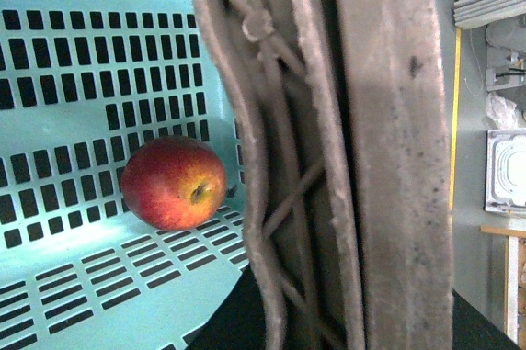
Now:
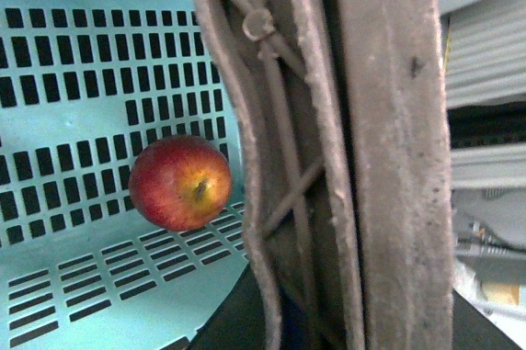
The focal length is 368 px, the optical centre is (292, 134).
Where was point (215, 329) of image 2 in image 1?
on the gripper
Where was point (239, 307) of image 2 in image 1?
on the gripper
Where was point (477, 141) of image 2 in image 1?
out of view
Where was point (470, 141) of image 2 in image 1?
out of view
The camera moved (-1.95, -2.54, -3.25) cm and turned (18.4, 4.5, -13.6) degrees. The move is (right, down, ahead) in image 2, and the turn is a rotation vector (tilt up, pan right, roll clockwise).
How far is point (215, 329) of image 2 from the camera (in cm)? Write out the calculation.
Match in image 1: it moves with the camera, so can't triangulate
Depth: about 5.7 cm
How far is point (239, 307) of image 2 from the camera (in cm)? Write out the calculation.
Match in image 1: it moves with the camera, so can't triangulate
Depth: about 6.2 cm
